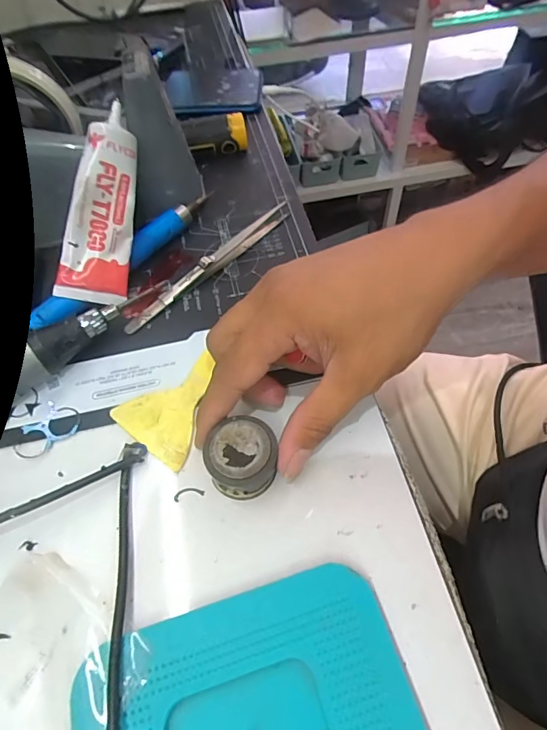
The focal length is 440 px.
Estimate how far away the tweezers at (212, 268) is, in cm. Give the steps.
Edge pixels: (123, 330), (288, 208)
Real size across the view ≈ 14.9 cm
Size in pixels = √((288 - 123)² + (330 - 208)²) = 205 px
Distance = focal length × real size / size in pixels = 440 × 14.9 / 205 = 32.0 cm
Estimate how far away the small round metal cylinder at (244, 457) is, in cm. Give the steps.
Edge pixels: (240, 415), (240, 500)
Real size across the view ≈ 4.5 cm
Size in pixels = 500 - 415 = 85 px
Distance = focal length × real size / size in pixels = 440 × 4.5 / 85 = 23.3 cm
